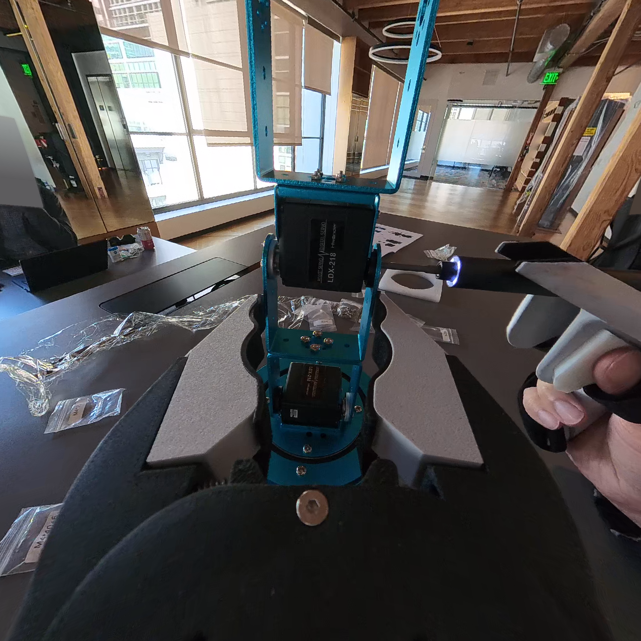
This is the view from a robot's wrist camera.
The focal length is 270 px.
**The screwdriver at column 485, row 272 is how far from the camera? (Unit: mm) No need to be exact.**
I'd say 132 millimeters.

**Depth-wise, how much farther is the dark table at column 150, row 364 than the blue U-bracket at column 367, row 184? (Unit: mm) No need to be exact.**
The dark table at column 150, row 364 is farther by 222 millimeters.

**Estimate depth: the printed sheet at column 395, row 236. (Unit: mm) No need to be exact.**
Looks like 814 millimeters.

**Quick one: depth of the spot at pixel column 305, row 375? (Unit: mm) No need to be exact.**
Approximately 191 millimeters.

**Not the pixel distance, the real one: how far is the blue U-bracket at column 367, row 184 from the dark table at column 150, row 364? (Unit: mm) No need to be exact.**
Close to 338 millimeters.

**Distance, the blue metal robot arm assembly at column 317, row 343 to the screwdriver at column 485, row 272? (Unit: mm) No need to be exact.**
About 95 millimeters.

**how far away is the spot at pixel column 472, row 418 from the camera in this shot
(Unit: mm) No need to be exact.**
Depth: 71 millimeters.

